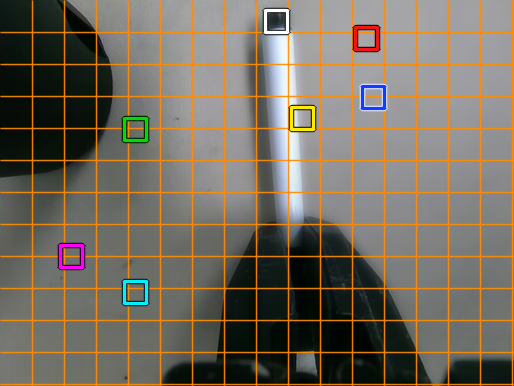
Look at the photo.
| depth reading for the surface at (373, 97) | 4.1 inches |
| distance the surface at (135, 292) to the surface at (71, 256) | 1.1 inches |
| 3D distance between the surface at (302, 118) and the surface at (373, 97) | 1.0 inches |
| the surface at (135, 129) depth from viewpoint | 4.2 inches |
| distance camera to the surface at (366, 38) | 4.0 inches |
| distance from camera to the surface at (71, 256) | 4.5 inches |
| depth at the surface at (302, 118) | 4.2 inches |
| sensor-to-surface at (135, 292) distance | 4.6 inches |
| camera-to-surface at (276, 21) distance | 3.5 inches |
